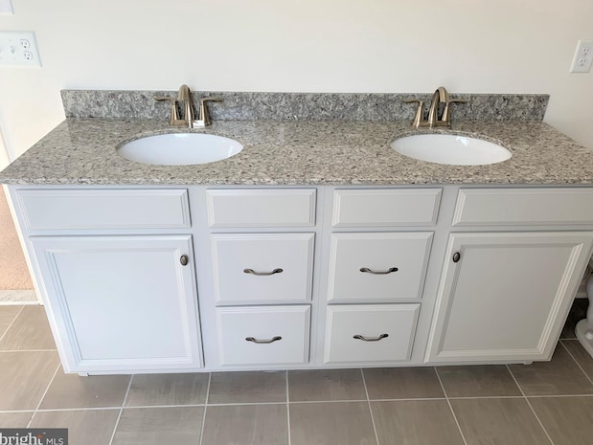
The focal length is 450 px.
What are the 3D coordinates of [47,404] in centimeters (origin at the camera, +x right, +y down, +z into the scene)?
(-85, 62, 155)

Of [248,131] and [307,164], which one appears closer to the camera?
[307,164]

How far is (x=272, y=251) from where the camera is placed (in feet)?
4.35

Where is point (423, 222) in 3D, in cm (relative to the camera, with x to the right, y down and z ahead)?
(37, 0, 131)

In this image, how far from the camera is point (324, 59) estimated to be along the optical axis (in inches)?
62.2

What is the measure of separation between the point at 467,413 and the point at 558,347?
0.58 m

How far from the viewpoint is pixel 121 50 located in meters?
1.53

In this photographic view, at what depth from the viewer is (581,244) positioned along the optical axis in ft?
4.53

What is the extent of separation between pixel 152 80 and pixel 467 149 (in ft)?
3.71

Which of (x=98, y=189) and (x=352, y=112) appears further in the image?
(x=352, y=112)

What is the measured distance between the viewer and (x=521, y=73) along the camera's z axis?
163 centimetres

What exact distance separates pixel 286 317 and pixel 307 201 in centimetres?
43

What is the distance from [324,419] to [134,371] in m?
0.67

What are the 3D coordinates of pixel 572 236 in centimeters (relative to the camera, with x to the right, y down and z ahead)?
(84, 4, 136)

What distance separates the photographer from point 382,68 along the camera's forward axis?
5.26 feet

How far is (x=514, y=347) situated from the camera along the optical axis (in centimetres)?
161

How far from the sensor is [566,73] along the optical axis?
1640 mm

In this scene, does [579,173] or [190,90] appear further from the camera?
[190,90]

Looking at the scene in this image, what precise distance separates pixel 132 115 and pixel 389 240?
1.01 m

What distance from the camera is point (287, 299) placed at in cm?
143

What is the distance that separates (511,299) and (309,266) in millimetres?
688
